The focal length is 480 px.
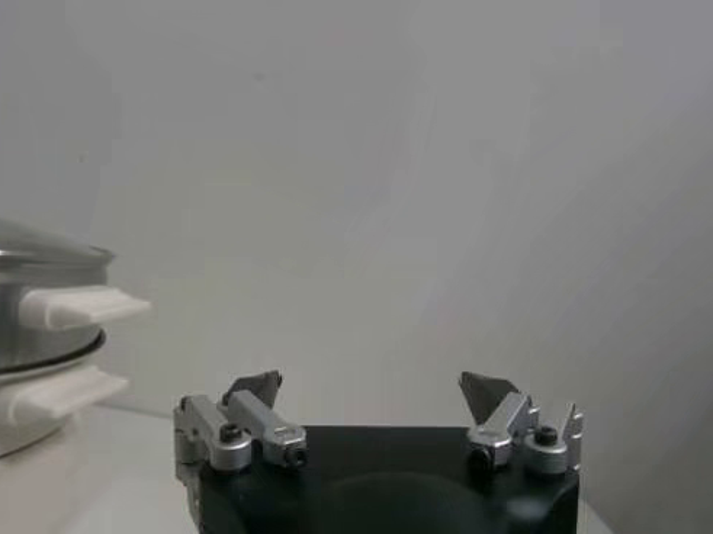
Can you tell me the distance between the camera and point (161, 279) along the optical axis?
63.4 centimetres

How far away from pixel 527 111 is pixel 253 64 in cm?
36.1

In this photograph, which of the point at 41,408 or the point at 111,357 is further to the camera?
the point at 111,357

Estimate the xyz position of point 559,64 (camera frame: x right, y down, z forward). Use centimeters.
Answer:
(25.8, -25.7, 60.5)

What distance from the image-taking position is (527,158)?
60.9cm

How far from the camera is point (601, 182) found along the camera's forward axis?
605mm

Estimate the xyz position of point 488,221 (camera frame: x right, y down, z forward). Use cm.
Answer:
(16.9, -5.9, 61.3)

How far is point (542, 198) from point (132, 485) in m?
0.567

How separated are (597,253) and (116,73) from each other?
2.212 feet

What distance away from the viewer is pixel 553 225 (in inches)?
23.97

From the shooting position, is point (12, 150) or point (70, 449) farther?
point (12, 150)

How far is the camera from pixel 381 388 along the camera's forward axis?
2.047ft

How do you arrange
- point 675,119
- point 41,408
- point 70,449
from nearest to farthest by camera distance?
point 41,408 → point 70,449 → point 675,119

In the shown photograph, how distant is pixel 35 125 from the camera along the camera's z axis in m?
0.637

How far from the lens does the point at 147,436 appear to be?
56.8 cm

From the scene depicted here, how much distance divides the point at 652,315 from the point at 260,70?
1.956 feet

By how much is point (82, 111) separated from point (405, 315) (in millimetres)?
514

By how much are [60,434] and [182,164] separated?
38.5 centimetres

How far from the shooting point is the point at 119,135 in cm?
63.2

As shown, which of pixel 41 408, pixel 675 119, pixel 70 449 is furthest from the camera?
pixel 675 119

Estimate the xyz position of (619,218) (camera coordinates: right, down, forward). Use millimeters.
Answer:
(333, -62, 605)

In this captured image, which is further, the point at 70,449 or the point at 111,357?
the point at 111,357

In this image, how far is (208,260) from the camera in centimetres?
63.0
